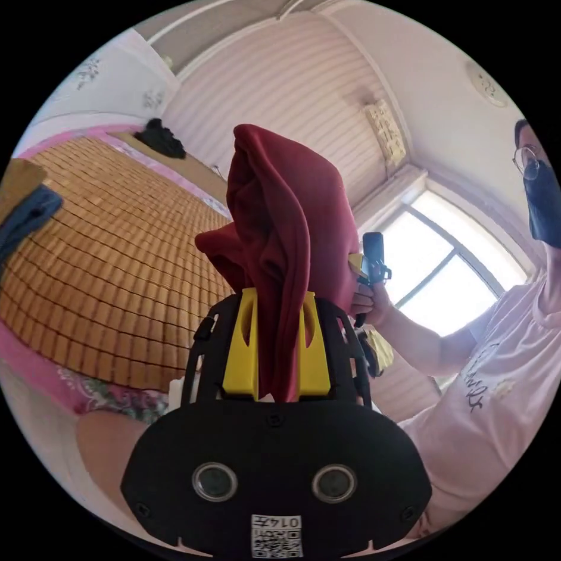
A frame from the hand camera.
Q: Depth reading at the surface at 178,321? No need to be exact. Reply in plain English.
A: The depth is 0.25 m.
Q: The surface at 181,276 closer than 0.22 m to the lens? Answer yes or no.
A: no
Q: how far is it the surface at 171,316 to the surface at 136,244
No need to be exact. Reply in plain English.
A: That's roughly 0.18 m.
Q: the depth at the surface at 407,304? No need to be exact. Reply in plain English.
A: Somewhere near 1.51 m.
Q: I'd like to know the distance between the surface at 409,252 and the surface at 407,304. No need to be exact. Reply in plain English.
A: Roughly 0.65 m.
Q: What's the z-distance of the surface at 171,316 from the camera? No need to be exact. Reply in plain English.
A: 0.25 m, roughly.
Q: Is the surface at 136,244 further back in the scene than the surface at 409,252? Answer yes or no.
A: no
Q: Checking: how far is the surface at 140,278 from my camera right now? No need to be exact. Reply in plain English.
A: 0.24 m from the camera.
